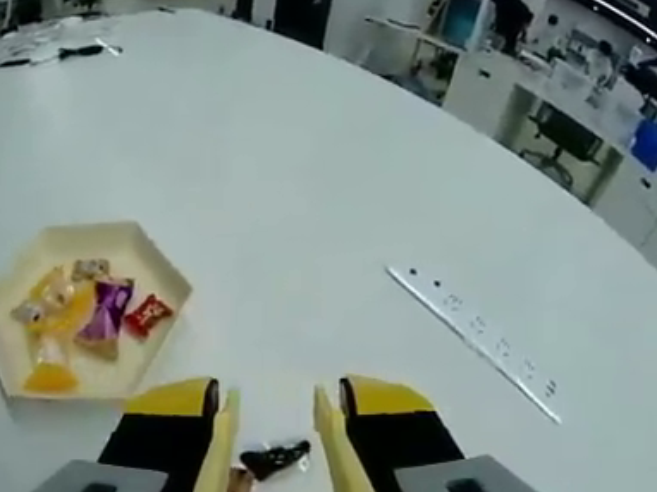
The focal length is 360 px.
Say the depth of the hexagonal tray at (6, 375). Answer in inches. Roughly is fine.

8

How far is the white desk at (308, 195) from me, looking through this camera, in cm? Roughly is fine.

50

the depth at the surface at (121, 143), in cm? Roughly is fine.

50

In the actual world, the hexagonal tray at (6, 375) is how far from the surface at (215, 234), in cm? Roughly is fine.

28

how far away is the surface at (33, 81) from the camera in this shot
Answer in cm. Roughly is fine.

61

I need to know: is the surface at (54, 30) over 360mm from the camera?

yes

